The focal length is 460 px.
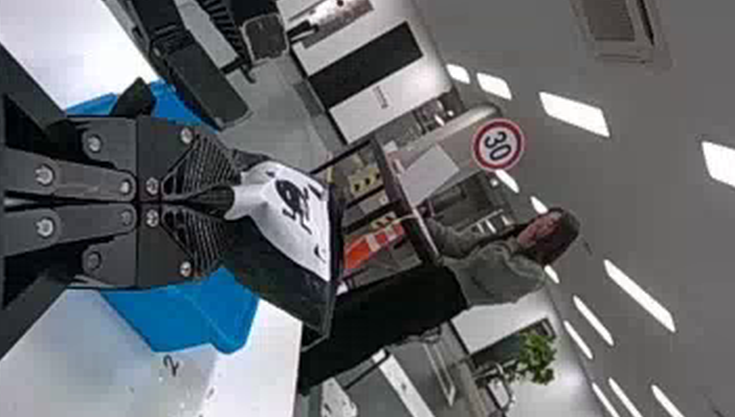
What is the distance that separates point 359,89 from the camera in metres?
7.24

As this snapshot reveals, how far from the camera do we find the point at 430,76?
7.41 metres

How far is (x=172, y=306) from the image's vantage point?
39.6cm

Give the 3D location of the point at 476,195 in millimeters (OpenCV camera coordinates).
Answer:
(1984, -231, 8191)

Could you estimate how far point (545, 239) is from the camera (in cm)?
195.3

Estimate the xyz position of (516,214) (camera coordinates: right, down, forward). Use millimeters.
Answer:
(2632, 109, 7939)

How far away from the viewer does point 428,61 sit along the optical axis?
7355 mm

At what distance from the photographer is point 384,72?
7254 mm

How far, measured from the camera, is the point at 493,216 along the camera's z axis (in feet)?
26.70

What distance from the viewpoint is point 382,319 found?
1973mm

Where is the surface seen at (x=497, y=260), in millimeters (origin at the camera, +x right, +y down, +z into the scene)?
(555, 223, 1924)

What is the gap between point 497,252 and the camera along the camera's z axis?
1951 mm
